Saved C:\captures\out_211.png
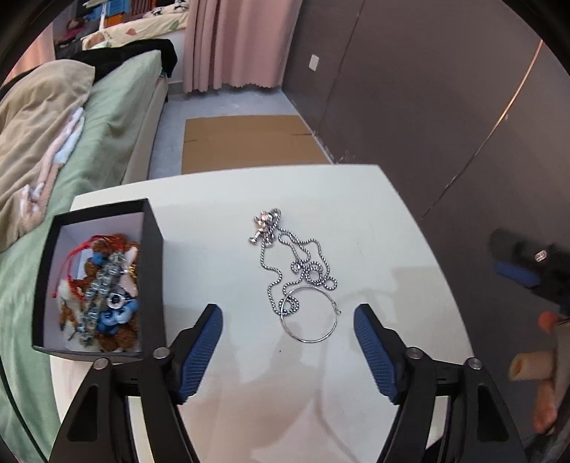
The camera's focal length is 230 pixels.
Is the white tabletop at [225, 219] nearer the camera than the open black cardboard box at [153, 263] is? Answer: no
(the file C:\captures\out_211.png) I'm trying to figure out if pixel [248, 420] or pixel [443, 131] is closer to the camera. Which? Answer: pixel [248, 420]
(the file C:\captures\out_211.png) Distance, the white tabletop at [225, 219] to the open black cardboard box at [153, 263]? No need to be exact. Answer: 9 cm
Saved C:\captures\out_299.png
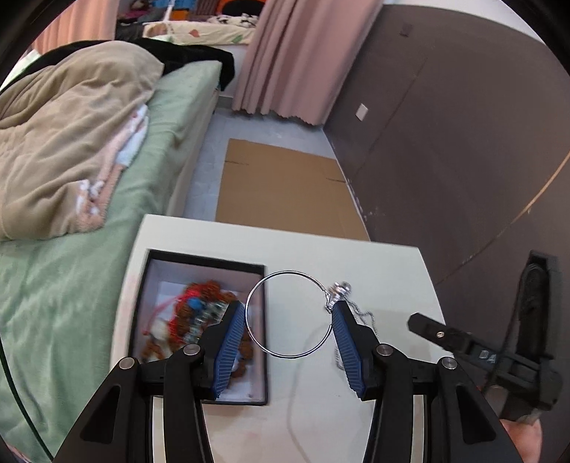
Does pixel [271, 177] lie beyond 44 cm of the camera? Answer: yes
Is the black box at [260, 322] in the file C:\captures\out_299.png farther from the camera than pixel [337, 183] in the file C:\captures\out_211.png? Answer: no
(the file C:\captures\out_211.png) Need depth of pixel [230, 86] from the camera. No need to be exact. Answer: 144 cm
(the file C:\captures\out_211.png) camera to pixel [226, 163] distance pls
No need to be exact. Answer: 92 cm
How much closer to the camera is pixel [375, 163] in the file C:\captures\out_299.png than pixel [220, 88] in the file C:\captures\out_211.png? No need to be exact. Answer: 37 cm
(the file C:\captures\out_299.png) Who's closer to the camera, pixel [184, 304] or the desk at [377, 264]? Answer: pixel [184, 304]
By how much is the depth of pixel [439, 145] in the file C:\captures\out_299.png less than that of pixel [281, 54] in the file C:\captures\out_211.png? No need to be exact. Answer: 53 cm
